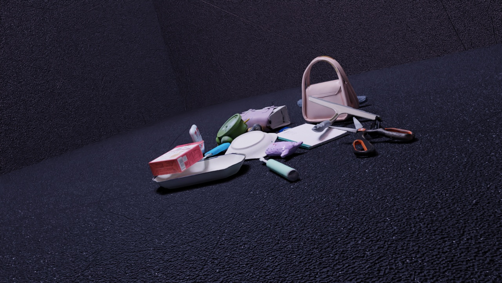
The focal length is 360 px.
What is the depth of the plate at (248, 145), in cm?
112.4
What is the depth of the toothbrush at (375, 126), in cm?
103.5
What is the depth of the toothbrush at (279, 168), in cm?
87.8
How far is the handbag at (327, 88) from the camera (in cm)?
128.9
